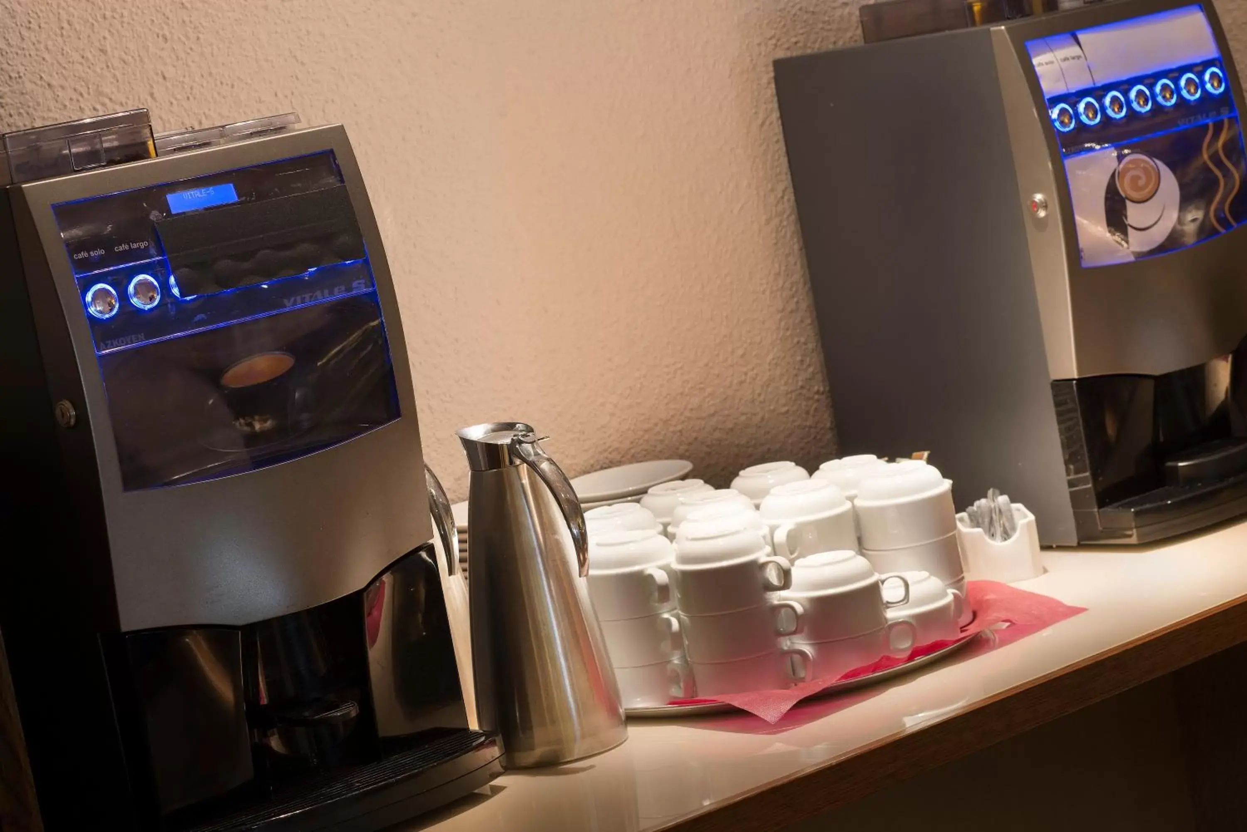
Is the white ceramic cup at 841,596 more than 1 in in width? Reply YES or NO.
YES

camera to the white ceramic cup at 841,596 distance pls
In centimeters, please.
171.3 cm

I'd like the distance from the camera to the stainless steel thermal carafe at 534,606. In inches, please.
65.5 in

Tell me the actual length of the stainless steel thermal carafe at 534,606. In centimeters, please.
26.8 cm

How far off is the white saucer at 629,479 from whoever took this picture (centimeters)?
204.7 cm

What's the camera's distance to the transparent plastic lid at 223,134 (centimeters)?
165.7 cm

